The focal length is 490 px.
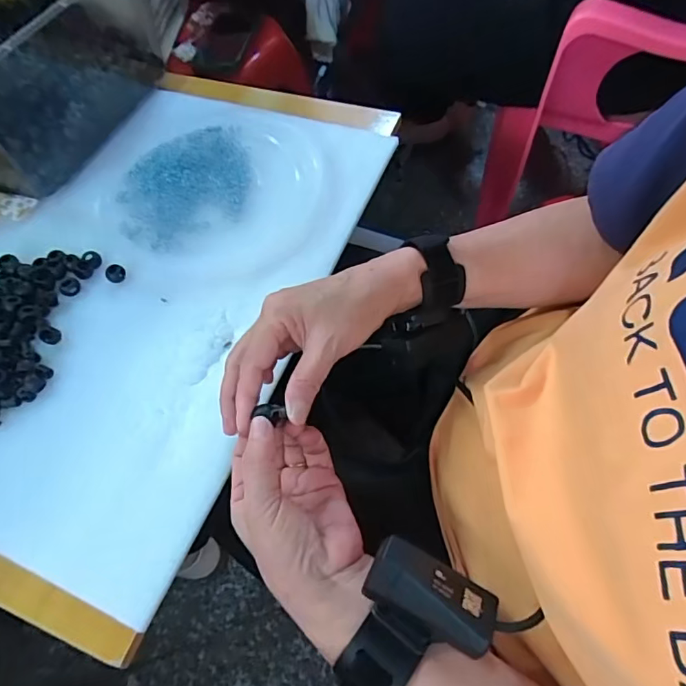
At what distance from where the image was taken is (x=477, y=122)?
1216 millimetres

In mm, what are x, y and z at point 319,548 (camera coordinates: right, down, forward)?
(-15, 127, 299)

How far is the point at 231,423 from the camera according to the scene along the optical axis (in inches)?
13.58

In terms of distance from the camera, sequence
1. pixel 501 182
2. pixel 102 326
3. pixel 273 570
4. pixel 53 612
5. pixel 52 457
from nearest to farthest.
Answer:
pixel 273 570 → pixel 53 612 → pixel 52 457 → pixel 102 326 → pixel 501 182

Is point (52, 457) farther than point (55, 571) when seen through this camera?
Yes

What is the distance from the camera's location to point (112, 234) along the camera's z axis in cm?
51.9

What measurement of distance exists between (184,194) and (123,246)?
0.090 m

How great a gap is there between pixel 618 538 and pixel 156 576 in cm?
30.1

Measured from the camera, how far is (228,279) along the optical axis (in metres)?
0.484

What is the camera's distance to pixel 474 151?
1.259 metres

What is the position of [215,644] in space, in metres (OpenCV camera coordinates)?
(-0.208, 0.493, 0.795)

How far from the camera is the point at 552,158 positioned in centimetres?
125.1

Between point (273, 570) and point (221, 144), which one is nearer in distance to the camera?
point (273, 570)

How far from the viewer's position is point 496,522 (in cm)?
33.0

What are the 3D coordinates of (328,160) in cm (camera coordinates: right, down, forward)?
(-1.8, -21.6, 57.5)

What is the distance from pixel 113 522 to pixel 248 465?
0.475 ft

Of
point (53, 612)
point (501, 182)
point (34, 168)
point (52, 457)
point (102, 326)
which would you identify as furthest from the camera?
point (501, 182)

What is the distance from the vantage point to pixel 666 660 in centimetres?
18.2

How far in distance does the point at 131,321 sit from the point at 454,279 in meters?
0.307

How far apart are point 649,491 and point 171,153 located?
0.573m

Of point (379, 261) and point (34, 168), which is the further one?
point (34, 168)

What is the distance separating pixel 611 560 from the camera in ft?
0.707

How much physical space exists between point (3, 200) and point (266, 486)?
0.485 meters
